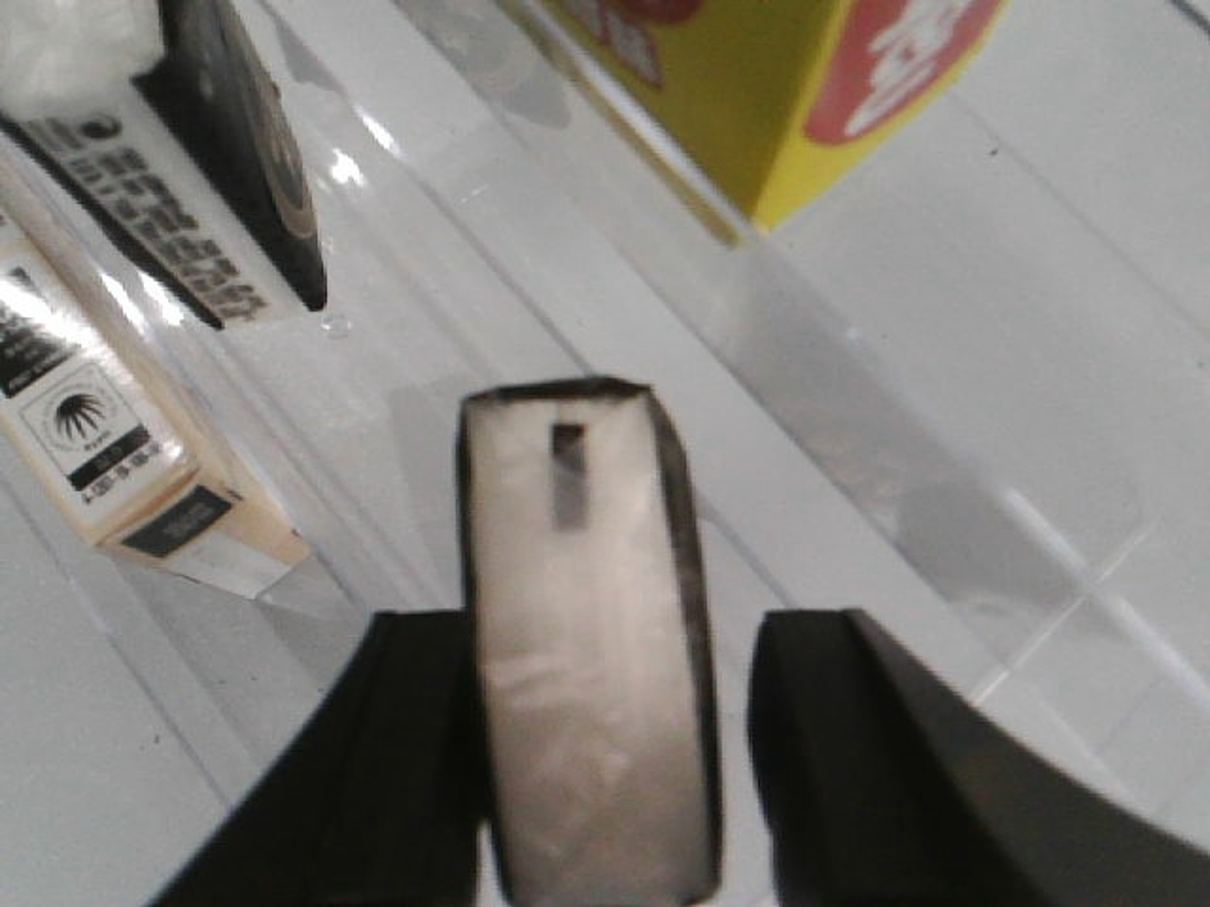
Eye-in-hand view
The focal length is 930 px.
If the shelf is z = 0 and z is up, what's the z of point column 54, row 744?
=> Roughly 0.0 centimetres.
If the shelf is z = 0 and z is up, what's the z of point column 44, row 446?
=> Roughly 8.5 centimetres.
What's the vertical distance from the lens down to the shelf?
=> Roughly 24.9 centimetres.
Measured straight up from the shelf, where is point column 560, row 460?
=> Roughly 15.1 centimetres.
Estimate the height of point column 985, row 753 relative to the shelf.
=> Roughly 16.5 centimetres.
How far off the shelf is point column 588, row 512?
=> Roughly 15.1 centimetres.
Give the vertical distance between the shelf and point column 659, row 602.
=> Roughly 15.1 centimetres.
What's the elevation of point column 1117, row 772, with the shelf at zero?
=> Roughly 0.0 centimetres.
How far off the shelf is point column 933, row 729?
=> Roughly 16.3 centimetres.
